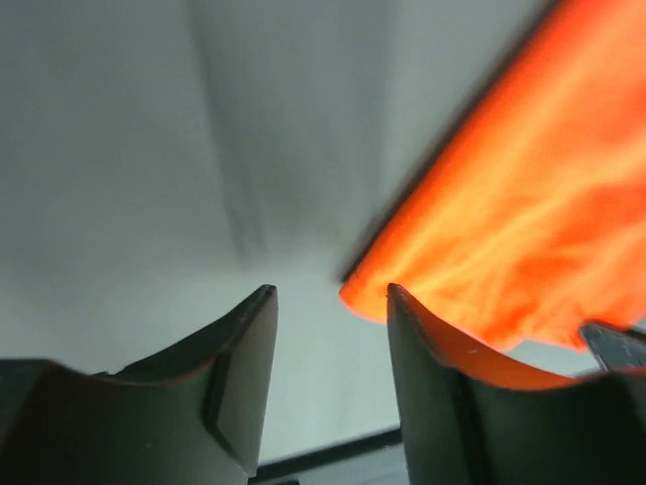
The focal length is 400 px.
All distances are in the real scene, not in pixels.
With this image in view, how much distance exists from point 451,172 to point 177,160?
96 millimetres

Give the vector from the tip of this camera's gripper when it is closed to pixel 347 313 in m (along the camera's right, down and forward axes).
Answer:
(0.009, 0.016, 0.050)

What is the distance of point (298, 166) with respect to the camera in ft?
0.445

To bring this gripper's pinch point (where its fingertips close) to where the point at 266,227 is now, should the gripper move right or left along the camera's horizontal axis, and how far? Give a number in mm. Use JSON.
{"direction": "left", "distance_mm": 24}

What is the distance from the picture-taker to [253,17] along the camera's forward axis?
10.3 centimetres

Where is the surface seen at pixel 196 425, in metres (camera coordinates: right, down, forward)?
(-0.021, 0.030, 0.064)

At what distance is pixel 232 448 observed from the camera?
8.5cm

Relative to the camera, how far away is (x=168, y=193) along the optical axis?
129 millimetres

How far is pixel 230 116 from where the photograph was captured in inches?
4.64

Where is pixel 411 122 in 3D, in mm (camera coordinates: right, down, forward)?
(29, -42, 136)

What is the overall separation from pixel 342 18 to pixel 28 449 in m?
0.113

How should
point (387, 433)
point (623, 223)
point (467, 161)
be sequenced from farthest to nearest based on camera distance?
point (387, 433) > point (623, 223) > point (467, 161)

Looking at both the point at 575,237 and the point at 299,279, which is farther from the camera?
the point at 575,237

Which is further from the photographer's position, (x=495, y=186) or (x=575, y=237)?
(x=575, y=237)

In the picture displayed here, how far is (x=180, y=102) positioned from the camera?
11.1cm

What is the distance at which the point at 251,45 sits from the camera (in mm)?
107

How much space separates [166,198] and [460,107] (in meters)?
0.106

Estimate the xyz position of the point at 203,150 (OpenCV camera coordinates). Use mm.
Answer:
(-39, -29, 123)

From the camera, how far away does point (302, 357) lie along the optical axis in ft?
0.707

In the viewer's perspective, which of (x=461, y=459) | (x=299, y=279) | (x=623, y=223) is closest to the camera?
(x=461, y=459)

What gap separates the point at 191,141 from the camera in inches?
4.72

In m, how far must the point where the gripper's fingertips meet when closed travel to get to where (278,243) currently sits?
0.029

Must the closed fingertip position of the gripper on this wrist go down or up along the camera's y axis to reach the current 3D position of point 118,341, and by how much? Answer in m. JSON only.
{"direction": "down", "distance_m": 0.023}

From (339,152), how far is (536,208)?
3.73 inches

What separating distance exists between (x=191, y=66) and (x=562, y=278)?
0.207 metres

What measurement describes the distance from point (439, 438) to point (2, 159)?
0.132m
